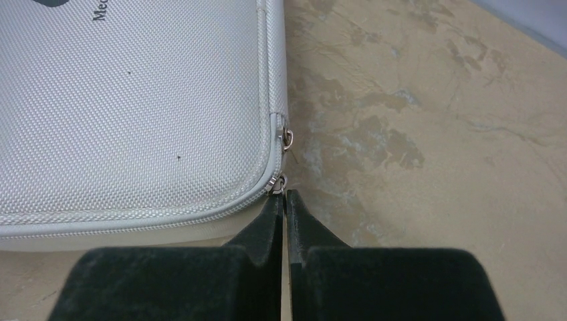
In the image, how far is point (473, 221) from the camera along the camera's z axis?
0.219m

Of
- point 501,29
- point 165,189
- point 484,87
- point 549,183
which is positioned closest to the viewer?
point 165,189

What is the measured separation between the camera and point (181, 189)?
0.399 feet

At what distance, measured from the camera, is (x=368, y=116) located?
0.244 m

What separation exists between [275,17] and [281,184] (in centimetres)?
9.1

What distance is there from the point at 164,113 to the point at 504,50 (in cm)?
30.9

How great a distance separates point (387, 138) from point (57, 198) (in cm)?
21.6

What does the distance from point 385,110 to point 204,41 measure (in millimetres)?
162

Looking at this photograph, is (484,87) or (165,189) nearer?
(165,189)

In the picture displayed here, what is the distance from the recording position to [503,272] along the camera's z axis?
0.208 metres

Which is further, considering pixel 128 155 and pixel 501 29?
pixel 501 29

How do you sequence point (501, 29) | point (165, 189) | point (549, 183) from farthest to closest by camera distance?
1. point (501, 29)
2. point (549, 183)
3. point (165, 189)

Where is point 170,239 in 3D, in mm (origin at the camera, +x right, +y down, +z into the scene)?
(-66, 41, 161)

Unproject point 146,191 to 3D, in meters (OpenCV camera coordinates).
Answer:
(-0.059, 0.011, 0.120)

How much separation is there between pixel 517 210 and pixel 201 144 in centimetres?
23.9

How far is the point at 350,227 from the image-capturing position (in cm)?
21.4

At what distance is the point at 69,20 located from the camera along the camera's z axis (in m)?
0.144

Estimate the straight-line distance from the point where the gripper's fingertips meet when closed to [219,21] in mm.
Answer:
96

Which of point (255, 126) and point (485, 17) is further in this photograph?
point (485, 17)

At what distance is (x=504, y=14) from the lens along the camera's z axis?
0.289 m

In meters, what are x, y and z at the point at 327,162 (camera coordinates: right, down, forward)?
(0.030, -0.003, 0.230)

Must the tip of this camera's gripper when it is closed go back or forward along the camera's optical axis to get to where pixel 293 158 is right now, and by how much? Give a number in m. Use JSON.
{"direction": "forward", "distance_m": 0.080}

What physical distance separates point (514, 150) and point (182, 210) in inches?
10.35

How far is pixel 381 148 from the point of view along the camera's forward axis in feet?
0.771

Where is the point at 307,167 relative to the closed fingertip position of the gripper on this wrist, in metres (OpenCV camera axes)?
(0.016, -0.014, 0.078)

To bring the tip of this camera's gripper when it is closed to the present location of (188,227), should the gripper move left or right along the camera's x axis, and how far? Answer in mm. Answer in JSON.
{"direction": "left", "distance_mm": 47}

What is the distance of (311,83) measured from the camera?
0.253 m
